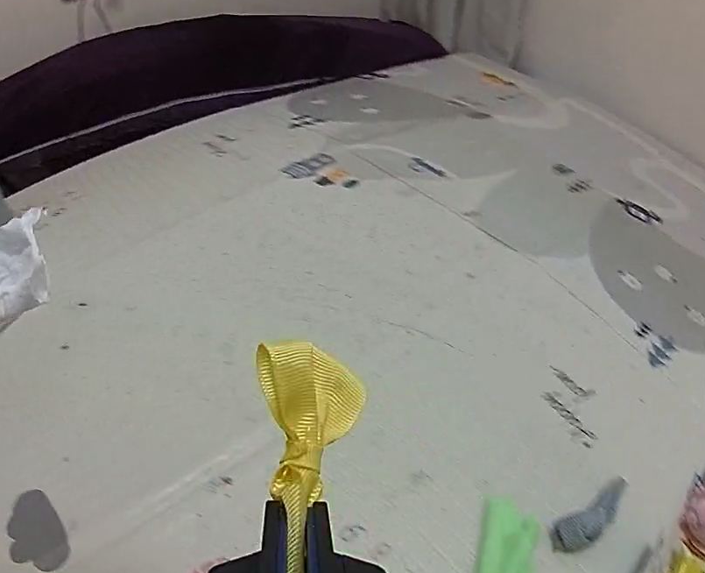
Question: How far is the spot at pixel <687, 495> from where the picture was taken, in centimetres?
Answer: 52.9 centimetres

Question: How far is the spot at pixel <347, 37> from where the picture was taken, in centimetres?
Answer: 135.8 centimetres

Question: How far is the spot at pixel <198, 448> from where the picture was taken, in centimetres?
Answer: 54.7 centimetres

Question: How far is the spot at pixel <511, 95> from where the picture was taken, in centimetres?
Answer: 137.6 centimetres

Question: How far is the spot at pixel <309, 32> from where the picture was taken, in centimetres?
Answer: 130.1 centimetres

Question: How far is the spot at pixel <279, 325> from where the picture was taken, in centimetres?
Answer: 68.8 centimetres

